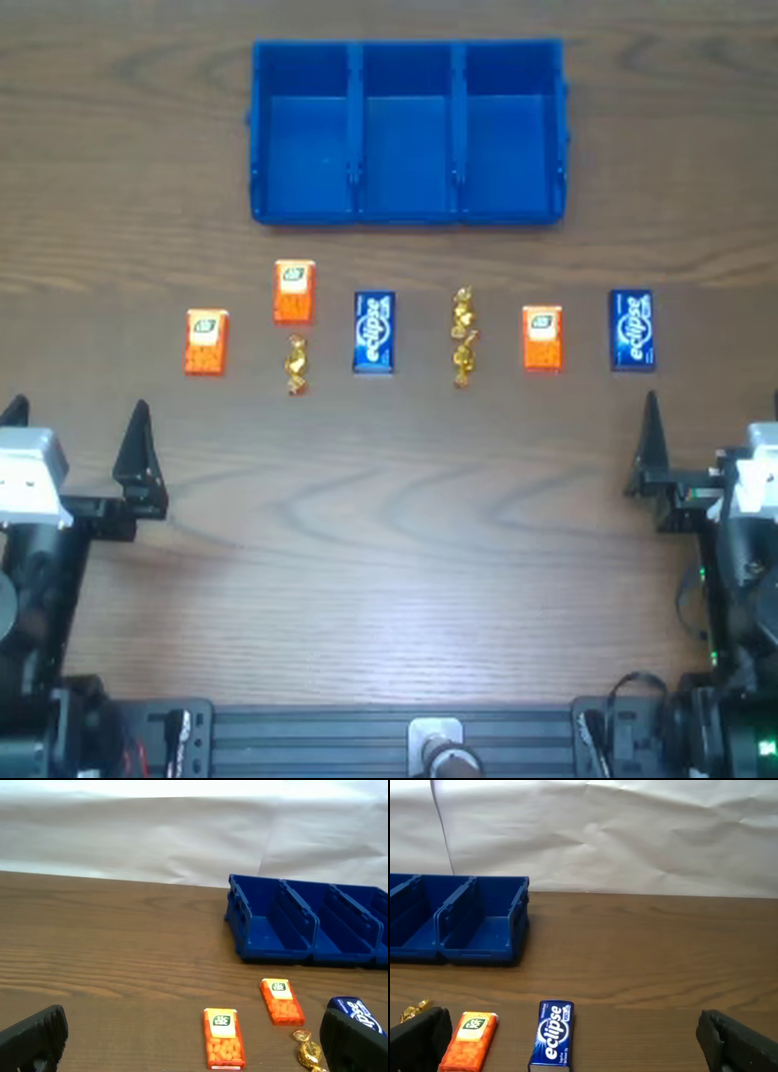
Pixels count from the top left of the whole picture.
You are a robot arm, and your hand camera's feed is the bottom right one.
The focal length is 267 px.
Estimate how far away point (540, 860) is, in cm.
56.7
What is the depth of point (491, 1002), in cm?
32.2
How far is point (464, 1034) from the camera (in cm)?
26.2
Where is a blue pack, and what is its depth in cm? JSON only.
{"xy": [553, 1035], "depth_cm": 25.3}
